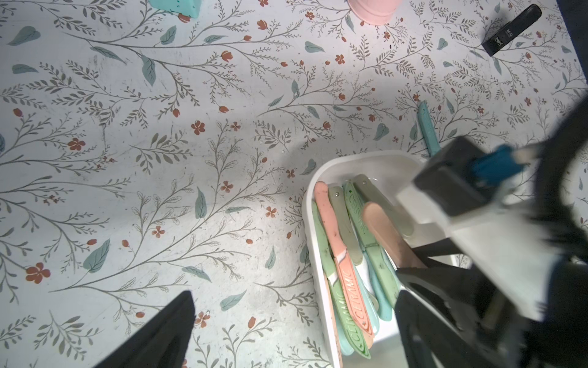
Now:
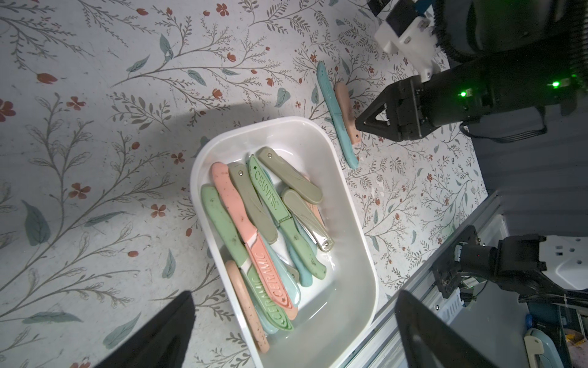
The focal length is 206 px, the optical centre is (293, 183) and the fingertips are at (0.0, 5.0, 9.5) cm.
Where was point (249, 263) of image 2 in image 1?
[335, 277]
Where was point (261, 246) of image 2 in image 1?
[348, 264]
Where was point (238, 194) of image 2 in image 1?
[333, 212]
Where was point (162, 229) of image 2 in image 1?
[271, 227]
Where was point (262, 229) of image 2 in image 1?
[349, 249]
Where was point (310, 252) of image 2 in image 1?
[394, 285]
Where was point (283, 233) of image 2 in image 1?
[368, 258]
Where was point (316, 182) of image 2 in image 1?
[407, 216]
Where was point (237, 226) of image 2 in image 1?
[330, 240]
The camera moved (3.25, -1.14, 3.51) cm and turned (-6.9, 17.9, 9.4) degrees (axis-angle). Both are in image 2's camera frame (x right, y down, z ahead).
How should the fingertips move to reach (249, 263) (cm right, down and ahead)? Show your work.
Match in image 1: (335, 277)
Lens distortion: small
Without the rotation = (335, 277) rotated by (6.9, -17.9, -9.4) degrees = (282, 244)
Shift in x = 282 − 249 = 33 px
Pixels from centre = 282 − 293 = -11 px
Depth = (focal length × move right − pixels from centre × move ahead) ÷ shift = (206 × 3.25 − (-11) × 3.51) ÷ 33 = (669.5 − (-38.61)) ÷ 33 = 708.11 ÷ 33 = 21.5 cm
Right of the camera ≈ -4.6 cm
Down from the camera ≈ 7.9 cm
Offset = (right, down, depth) − fingertips = (-4.6, 7.9, 21.5) − (0.0, 5.0, 9.5) = (-4.6, 2.9, 12.0) cm
If I closed now, would that point be between the fingertips? no
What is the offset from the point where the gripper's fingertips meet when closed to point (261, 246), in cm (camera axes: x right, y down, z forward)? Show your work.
Match in image 1: (348, 264)
Lens distortion: small
Without the rotation = (348, 264) rotated by (6.9, -17.9, -9.4) degrees = (291, 230)
Shift in x = 291 − 261 = 30 px
Pixels from centre = 291 − 293 = -2 px
Depth = (focal length × move right − pixels from centre × move ahead) ÷ shift = (206 × 3.25 − (-2) × 3.51) ÷ 30 = (669.5 − (-7.02)) ÷ 30 = 676.52 ÷ 30 = 22.6 cm
Right of the camera ≈ -3.5 cm
Down from the camera ≈ 6.4 cm
Offset = (right, down, depth) − fingertips = (-3.5, 6.4, 22.6) − (0.0, 5.0, 9.5) = (-3.5, 1.4, 13.1) cm
If I closed now, would that point be between the fingertips? no
